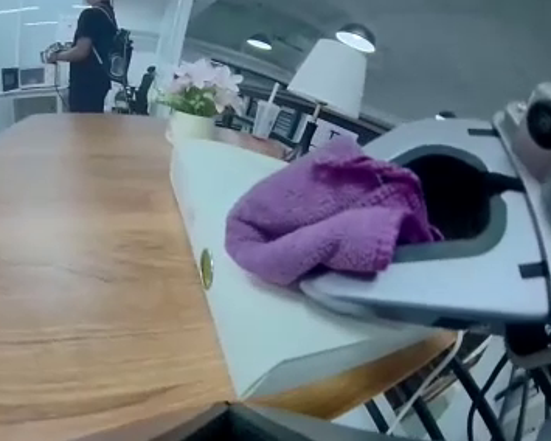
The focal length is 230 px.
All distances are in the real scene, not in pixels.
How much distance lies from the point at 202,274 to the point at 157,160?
0.316 meters

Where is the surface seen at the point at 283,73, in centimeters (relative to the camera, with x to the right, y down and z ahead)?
(23.4, -292.7, 461.2)

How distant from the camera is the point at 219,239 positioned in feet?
0.517

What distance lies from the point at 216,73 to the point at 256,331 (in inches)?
19.74

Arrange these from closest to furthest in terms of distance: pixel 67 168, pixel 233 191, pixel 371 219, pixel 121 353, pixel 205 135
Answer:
pixel 371 219 → pixel 121 353 → pixel 233 191 → pixel 67 168 → pixel 205 135

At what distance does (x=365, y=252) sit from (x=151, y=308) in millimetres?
139

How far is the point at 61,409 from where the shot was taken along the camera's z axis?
0.058 meters

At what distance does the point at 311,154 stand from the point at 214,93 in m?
0.458

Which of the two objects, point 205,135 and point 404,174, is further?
point 205,135

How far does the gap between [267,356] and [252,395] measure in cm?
3.6

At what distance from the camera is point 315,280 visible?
9.7 centimetres

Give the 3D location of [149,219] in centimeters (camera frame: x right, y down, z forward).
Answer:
(-13.3, -0.6, 23.1)

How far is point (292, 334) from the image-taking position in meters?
0.102

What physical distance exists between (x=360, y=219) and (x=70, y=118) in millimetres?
857

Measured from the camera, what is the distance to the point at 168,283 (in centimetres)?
16.4

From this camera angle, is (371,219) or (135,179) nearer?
(371,219)

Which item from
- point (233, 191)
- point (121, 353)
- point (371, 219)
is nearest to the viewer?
point (371, 219)

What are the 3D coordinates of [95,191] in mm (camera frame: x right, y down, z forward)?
(-218, -48, 244)

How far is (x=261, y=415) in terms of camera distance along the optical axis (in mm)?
77

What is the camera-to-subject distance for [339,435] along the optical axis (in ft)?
0.177

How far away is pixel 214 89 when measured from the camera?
1.507 ft

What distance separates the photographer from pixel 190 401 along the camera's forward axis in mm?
94
